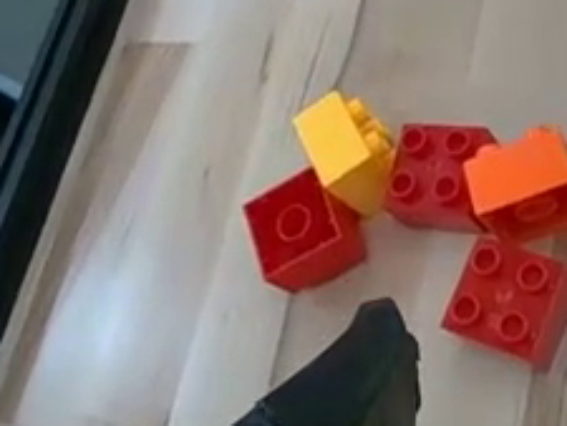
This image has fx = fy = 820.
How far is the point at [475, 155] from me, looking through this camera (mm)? 260 mm
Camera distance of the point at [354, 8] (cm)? 33.7 cm
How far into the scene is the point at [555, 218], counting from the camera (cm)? 25.1 cm
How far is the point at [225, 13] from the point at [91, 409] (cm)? 17.4 cm
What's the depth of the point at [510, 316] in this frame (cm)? 23.4 cm
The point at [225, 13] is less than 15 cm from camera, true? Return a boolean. false
